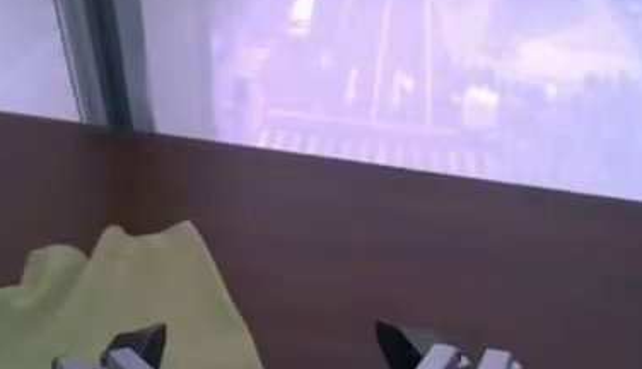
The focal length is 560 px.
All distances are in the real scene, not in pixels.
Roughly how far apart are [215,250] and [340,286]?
0.101 meters

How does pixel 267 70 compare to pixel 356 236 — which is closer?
pixel 356 236

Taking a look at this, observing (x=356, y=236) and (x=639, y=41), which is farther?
(x=639, y=41)

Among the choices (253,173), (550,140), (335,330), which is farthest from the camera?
(550,140)

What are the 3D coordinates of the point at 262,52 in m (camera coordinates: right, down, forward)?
(-0.071, -0.156, 0.666)

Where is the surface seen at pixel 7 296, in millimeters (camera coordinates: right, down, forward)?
(-218, 78, 363)

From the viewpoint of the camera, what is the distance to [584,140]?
694mm

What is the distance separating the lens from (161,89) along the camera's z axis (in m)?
0.701

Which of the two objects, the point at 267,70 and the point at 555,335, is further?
the point at 267,70

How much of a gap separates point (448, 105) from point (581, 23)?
154 mm

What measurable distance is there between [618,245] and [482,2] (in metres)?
0.290

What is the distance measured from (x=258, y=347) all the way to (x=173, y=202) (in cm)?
16.9

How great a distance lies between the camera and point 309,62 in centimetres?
66.9

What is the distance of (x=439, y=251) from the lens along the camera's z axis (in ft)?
1.474

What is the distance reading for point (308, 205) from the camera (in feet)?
1.581

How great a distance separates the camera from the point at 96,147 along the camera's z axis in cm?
53.1

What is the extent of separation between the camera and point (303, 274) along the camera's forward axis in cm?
42.0

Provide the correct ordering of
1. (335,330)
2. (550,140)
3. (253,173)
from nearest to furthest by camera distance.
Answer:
(335,330) < (253,173) < (550,140)

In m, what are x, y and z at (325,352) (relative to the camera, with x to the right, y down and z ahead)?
(0.002, 0.108, 0.362)

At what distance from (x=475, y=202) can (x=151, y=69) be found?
1.393ft

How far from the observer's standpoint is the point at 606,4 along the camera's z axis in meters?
0.612

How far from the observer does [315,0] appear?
63.2cm

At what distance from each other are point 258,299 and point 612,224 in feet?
0.969
